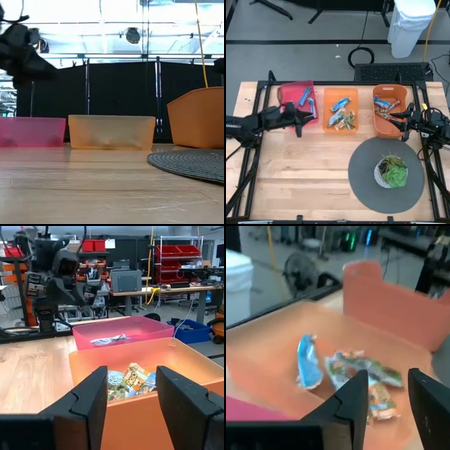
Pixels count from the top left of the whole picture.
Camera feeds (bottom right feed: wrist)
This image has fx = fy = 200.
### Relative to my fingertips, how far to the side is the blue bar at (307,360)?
Left by 104 millimeters

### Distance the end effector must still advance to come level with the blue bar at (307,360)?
Approximately 182 millimeters

